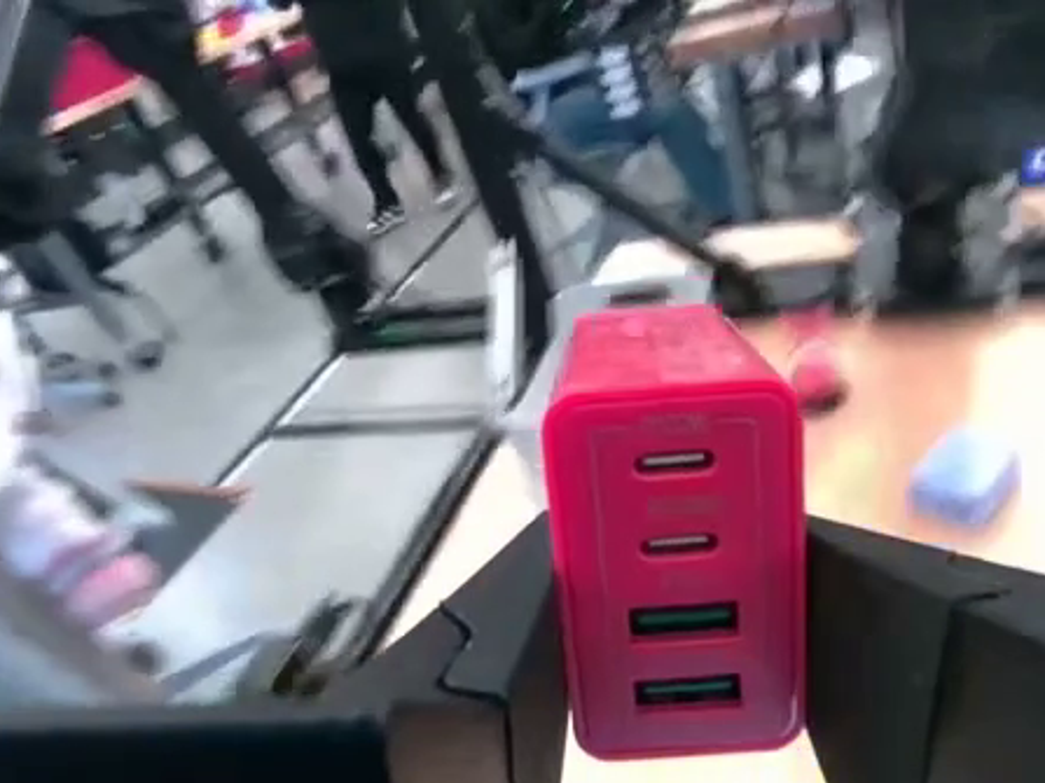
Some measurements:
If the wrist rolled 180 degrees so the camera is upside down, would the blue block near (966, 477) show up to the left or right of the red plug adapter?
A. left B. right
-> A
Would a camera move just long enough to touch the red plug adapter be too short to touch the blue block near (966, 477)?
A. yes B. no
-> A
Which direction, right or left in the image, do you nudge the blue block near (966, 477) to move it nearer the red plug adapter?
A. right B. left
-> B
